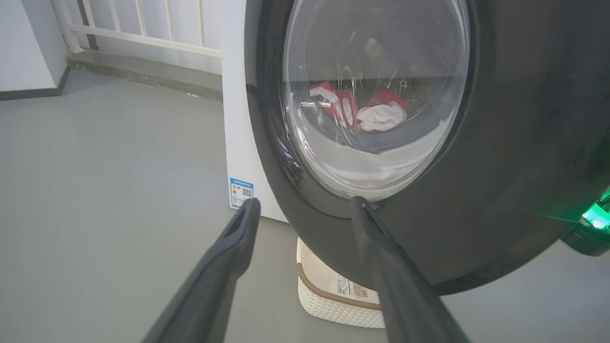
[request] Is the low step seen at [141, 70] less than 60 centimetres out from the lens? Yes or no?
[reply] no
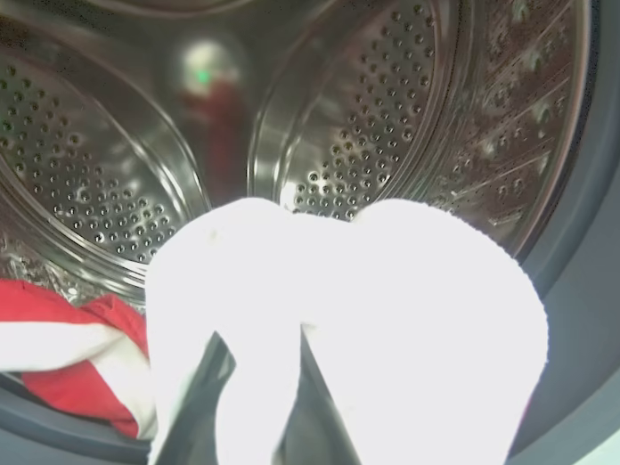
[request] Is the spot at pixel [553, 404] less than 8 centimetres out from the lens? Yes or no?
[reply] no
